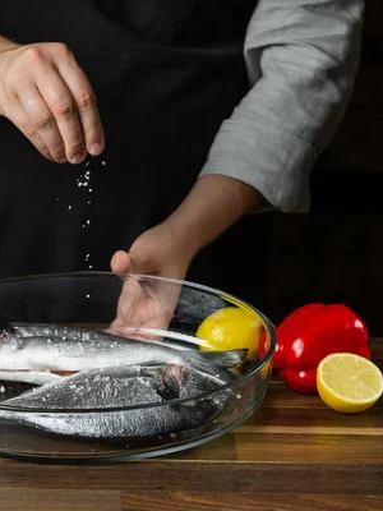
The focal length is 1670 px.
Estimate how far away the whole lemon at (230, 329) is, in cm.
159.1
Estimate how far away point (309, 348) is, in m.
1.61
